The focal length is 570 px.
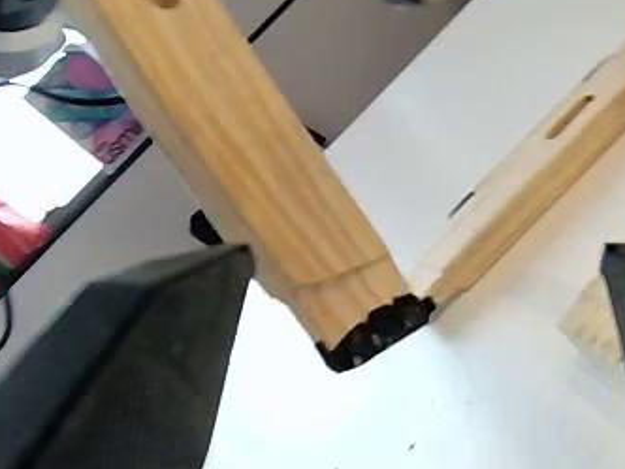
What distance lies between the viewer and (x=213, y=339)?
0.090 meters

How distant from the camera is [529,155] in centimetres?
28.5

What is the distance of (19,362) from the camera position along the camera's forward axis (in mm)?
68

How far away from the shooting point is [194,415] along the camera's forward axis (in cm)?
8.5

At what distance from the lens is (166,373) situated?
0.076 m

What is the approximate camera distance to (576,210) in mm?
253

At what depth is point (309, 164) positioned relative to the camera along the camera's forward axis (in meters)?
0.204

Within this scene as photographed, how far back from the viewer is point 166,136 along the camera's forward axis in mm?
199

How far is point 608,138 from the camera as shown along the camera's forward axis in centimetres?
26.2
